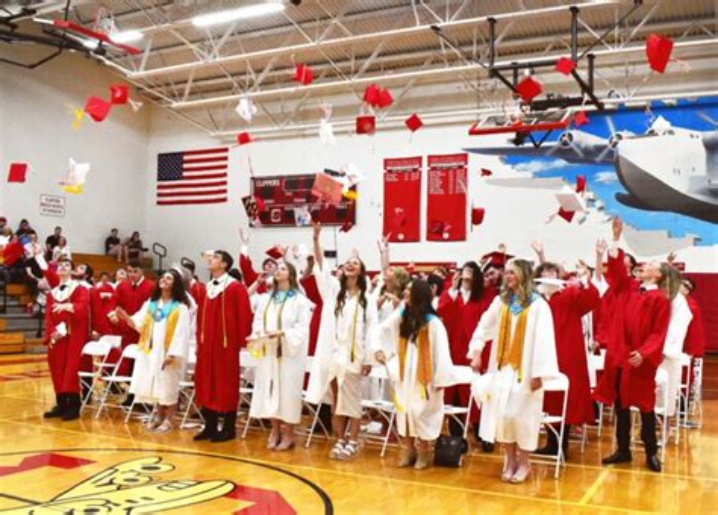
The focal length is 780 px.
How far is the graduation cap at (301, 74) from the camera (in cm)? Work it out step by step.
Edge pixels: (292, 76), (314, 76)
Physical size ≈ 28.5 cm
Size in the image = 314 - 292 = 22 px
Depth = focal length * physical size / size in the image = 780 * 28.5 / 22 = 1010.5 cm
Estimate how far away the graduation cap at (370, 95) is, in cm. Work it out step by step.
Edge pixels: (374, 84), (370, 106)
Physical size ≈ 34.0 cm
Size in the image = sqrt((374 - 370)^2 + (106 - 84)^2) = 22 px
Depth = focal length * physical size / size in the image = 780 * 34.0 / 22 = 1205.5 cm
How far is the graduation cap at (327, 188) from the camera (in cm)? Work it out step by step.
Edge pixels: (313, 182), (342, 196)
Physical size ≈ 29.0 cm
Size in the image = sqrt((342 - 313)^2 + (196 - 182)^2) = 32 px
Depth = focal length * physical size / size in the image = 780 * 29.0 / 32 = 706.9 cm
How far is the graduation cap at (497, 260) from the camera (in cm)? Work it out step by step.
Edge pixels: (481, 257), (514, 256)
Physical size ≈ 33.7 cm
Size in the image = sqrt((514 - 481)^2 + (257 - 256)^2) = 33 px
Depth = focal length * physical size / size in the image = 780 * 33.7 / 33 = 796.5 cm
